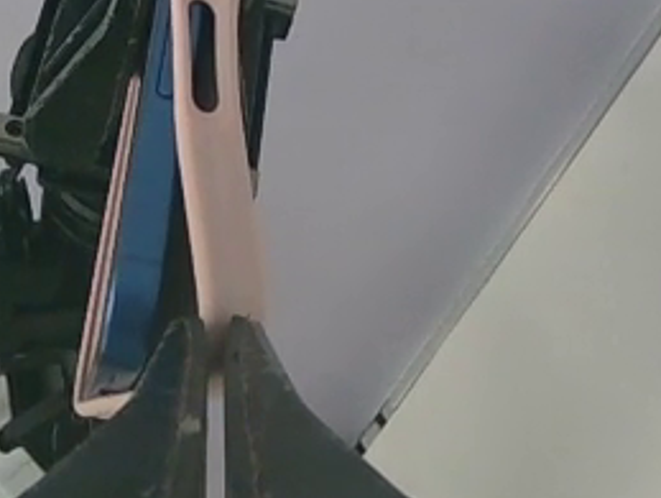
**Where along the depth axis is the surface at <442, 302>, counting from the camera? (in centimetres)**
77.4 centimetres.

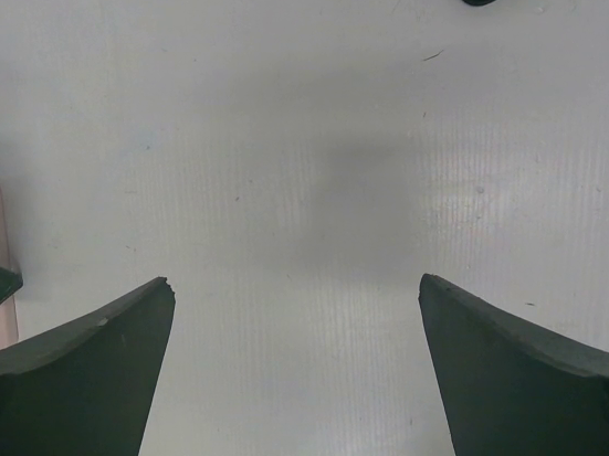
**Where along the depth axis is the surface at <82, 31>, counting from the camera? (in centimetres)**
31.2 centimetres.

